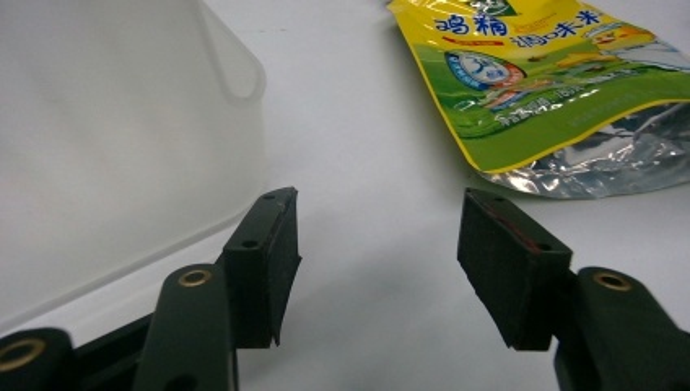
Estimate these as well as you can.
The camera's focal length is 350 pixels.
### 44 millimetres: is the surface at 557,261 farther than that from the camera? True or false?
true

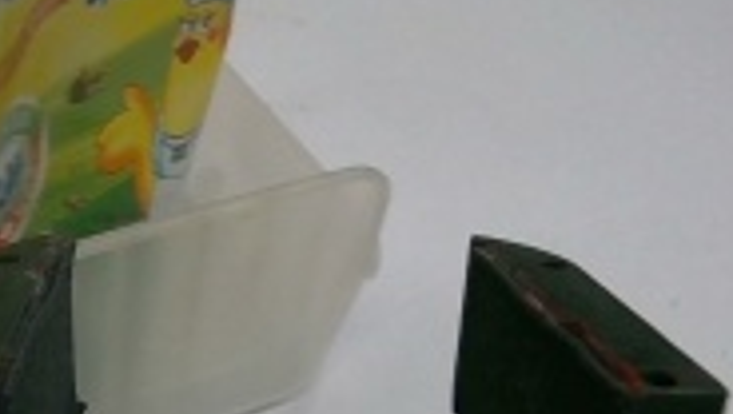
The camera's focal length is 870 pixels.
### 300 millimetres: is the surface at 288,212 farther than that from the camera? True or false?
false

